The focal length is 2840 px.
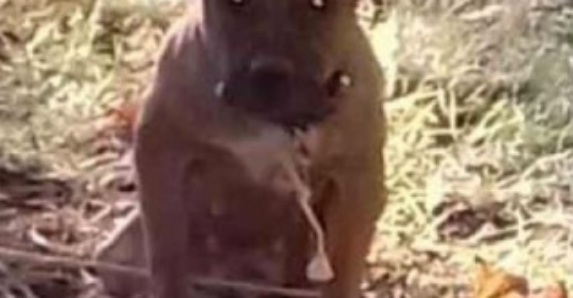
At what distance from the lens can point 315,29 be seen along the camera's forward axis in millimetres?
4272

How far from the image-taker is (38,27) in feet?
20.5

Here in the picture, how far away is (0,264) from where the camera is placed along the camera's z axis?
15.9 feet

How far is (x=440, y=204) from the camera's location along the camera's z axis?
5.38m

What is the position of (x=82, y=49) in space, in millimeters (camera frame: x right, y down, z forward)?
(-441, -215, 6137)

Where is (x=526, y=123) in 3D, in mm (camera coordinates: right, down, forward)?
(492, -52, 5831)

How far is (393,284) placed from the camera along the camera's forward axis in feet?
16.2

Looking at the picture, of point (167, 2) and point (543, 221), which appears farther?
point (167, 2)

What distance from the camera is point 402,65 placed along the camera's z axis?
6095 mm

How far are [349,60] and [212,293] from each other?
51cm

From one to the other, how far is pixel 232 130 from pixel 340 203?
22 cm

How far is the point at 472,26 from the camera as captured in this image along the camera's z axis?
643 cm

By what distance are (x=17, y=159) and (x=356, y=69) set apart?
1.30 meters

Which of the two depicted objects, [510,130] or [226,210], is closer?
[226,210]

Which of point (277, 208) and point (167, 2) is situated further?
point (167, 2)

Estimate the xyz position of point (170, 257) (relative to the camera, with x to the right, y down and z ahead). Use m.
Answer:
(-0.18, 0.17, 4.48)

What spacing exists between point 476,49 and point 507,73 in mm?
142

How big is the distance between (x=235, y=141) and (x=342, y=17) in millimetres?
253

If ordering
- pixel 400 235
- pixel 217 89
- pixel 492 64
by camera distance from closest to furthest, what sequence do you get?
pixel 217 89, pixel 400 235, pixel 492 64

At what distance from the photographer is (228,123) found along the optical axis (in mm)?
4335

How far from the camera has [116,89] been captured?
5958 millimetres

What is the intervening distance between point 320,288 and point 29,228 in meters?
0.85

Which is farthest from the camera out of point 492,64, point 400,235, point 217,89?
point 492,64
